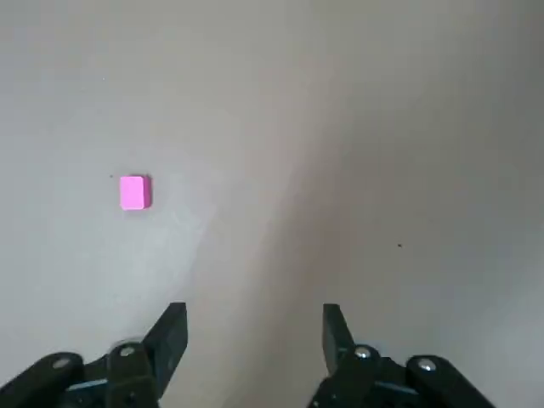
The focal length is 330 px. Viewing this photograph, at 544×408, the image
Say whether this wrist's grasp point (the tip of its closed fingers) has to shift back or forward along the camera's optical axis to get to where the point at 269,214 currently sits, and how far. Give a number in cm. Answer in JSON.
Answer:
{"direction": "forward", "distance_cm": 17.3}

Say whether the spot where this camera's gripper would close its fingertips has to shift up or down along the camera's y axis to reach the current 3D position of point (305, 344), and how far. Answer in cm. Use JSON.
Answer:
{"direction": "down", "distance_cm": 8.9}

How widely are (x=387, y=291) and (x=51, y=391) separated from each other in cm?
30.0

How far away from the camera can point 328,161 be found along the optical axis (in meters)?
0.32

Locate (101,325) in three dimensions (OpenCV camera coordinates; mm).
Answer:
(-181, 124, 345)

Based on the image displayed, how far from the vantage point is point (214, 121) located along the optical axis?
1.061 feet

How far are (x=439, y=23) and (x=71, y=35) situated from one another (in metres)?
0.35

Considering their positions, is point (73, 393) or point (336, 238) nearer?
point (73, 393)

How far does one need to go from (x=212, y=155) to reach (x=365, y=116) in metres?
0.15

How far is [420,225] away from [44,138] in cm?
38.7

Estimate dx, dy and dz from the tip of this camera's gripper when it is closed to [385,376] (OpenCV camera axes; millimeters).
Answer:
(41, -1, -59)

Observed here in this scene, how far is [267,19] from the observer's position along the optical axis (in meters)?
0.31

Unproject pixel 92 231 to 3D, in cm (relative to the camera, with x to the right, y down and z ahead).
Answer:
(-18.6, 2.4, 33.7)

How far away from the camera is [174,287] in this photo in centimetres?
33.9

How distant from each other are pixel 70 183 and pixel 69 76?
106 mm

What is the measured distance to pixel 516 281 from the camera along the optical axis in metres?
0.33

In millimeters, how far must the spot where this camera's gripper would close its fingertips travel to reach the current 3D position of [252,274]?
180

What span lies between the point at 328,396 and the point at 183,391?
329 mm

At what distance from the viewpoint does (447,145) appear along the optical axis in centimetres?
31.7

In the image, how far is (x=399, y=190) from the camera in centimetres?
32.2

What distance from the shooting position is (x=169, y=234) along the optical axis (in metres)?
0.33

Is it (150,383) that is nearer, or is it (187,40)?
(150,383)

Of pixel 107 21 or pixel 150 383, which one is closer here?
pixel 150 383

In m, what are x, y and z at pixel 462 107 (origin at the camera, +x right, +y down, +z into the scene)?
(0.181, -0.097, 0.313)

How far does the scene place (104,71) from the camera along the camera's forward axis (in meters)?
0.32
